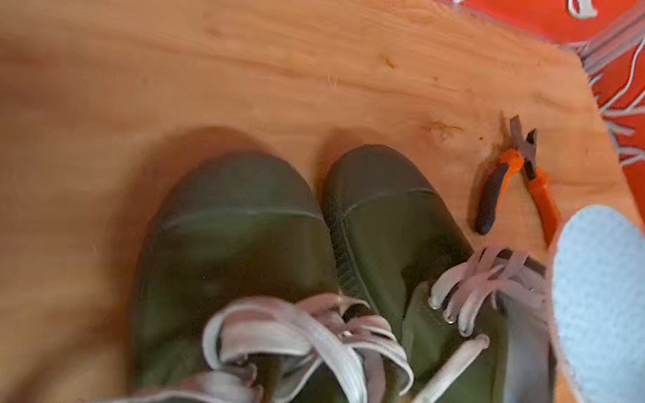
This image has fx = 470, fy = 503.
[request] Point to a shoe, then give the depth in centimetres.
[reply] x=221, y=257, 24.8 cm
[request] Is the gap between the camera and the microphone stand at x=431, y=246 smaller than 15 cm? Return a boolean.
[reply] Microphone stand not visible.
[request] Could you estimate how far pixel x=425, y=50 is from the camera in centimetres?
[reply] 45.7
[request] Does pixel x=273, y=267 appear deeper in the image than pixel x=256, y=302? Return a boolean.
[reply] True
